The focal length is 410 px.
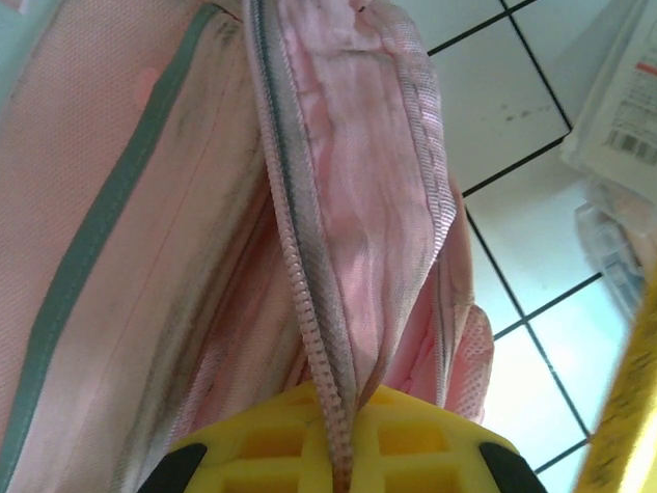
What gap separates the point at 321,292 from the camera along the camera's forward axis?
0.242 feet

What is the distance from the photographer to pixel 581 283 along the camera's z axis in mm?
298

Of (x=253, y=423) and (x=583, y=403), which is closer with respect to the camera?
(x=253, y=423)

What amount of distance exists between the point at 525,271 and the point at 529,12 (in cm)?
18.8

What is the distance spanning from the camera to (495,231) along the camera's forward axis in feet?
0.963

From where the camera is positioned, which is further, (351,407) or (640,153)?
(640,153)

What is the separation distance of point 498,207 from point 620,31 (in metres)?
0.160

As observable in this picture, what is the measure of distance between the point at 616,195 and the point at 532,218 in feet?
0.179

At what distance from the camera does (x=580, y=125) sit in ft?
0.881

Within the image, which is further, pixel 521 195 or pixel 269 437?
pixel 521 195

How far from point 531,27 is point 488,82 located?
0.053 m

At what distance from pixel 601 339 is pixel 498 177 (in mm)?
141

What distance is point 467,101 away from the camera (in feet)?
0.963

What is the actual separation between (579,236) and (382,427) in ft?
0.949

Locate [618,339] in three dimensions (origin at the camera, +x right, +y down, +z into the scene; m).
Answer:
(0.213, 0.069, 0.299)

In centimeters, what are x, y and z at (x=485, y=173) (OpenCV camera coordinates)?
(11.2, -5.2, 29.4)

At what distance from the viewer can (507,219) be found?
294 mm

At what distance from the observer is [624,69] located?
0.273 m

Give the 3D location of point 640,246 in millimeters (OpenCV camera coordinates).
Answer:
(212, 0, 276)

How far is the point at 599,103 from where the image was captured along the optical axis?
0.873 ft

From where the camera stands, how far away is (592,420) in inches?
11.68
